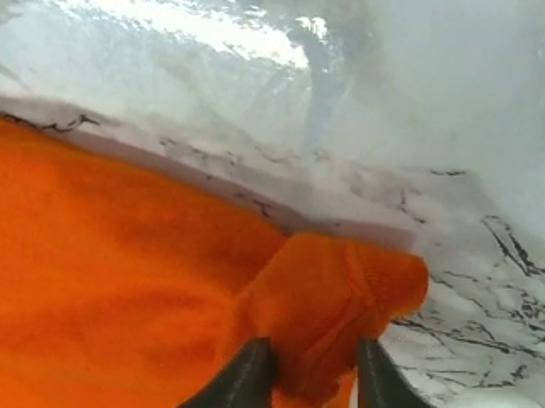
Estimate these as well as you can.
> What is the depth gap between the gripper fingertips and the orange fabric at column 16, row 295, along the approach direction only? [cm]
4.1 centimetres
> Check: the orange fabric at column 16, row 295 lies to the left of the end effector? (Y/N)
Y
